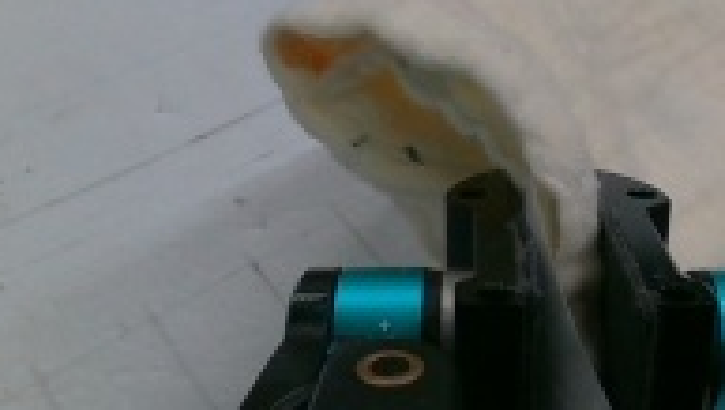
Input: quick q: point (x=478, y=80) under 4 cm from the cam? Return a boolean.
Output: False
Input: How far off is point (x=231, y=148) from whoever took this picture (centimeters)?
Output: ~17.1 cm.
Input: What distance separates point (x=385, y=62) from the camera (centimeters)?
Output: ~11.3 cm.
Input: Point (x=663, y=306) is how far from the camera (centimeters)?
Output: ~7.4 cm.
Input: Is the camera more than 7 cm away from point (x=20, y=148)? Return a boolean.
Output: True
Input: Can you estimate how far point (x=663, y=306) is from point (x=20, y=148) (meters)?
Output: ~0.135 m.
